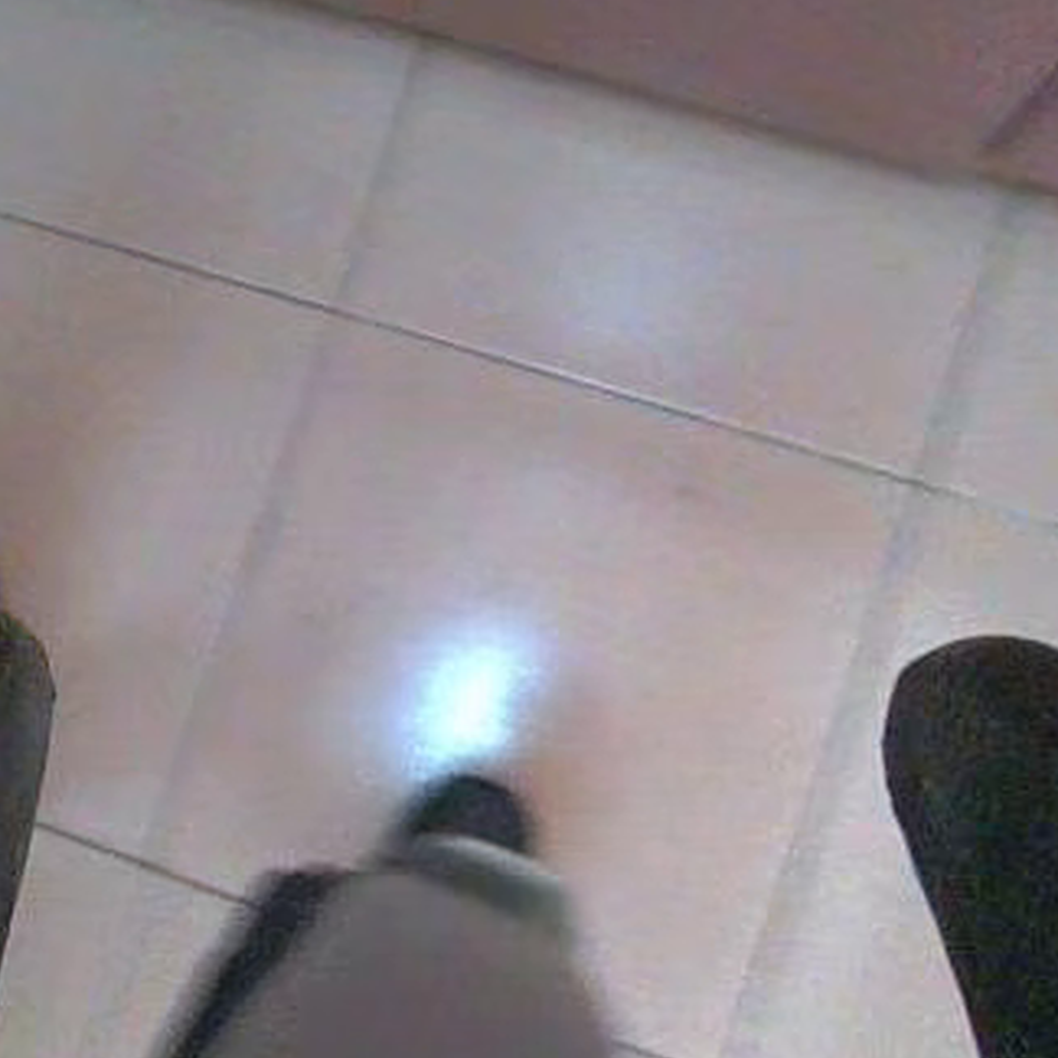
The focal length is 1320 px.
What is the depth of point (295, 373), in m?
0.673
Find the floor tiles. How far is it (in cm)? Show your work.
Pixel: (612, 259)
Opposite edges: (385, 176), (954, 337)
Size in pixels = √((954 − 385)² + (337 − 176)²) = 591 px
True size ≈ 28.5 cm
Depth = focal length × true size / size in pixels = 1320 × 28.5 / 591 = 63.7 cm
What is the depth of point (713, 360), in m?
0.626
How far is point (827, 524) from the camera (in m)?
0.627
